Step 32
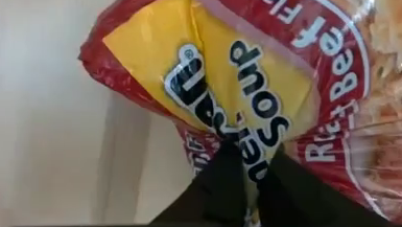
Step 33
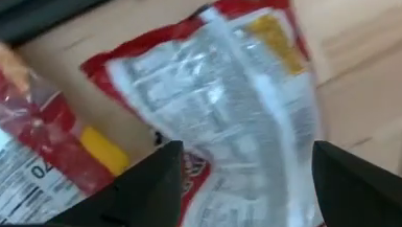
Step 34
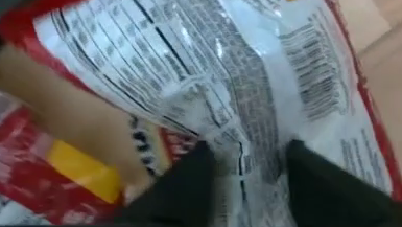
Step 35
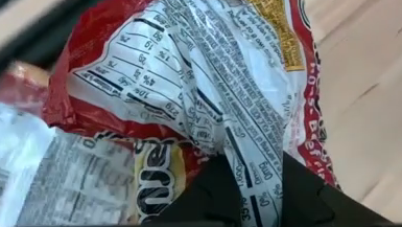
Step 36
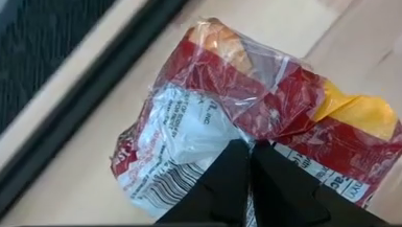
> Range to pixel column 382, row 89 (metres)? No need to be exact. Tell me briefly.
Pixel column 382, row 89 sits about 0.24m away.
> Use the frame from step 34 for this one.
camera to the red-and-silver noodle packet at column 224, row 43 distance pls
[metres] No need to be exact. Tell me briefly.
It's 0.10m away.
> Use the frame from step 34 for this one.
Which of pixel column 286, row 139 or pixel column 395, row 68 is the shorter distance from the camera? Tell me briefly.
Pixel column 286, row 139.
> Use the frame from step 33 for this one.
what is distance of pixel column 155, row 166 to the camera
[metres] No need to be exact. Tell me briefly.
I'd estimate 0.09m.
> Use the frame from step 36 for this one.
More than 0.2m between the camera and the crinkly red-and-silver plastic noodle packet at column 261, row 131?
no
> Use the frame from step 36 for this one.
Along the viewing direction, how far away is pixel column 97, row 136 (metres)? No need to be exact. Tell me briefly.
Roughly 0.28m from the viewpoint.
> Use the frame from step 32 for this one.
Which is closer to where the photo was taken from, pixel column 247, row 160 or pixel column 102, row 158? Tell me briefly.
Pixel column 247, row 160 is in front.
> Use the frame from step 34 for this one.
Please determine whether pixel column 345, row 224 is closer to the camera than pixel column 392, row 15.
yes
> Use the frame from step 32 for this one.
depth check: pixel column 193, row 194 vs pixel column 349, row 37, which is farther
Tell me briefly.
Pixel column 349, row 37 is further.
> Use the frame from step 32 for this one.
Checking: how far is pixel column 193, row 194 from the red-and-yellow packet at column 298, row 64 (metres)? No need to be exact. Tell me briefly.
~0.05m
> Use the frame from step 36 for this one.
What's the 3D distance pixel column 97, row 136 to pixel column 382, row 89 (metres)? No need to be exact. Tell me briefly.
They're about 0.23m apart.
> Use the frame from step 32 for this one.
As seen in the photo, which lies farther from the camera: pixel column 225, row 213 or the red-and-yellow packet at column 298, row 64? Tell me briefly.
The red-and-yellow packet at column 298, row 64 is more distant.
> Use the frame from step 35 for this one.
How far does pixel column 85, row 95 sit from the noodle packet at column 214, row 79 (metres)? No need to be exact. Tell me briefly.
Around 0.04m, point to point.
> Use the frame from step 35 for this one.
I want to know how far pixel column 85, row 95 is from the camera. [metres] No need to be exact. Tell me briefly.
Looks like 0.10m.
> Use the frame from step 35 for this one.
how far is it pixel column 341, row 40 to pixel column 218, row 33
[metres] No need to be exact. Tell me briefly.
Close to 0.16m.
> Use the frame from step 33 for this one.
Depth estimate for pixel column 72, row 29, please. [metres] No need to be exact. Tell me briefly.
It's roughly 0.17m from the lens.
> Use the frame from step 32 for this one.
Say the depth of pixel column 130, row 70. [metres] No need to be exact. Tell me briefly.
It's about 0.09m away.
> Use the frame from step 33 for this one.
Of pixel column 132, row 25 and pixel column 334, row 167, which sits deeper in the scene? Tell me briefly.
Probably pixel column 132, row 25.
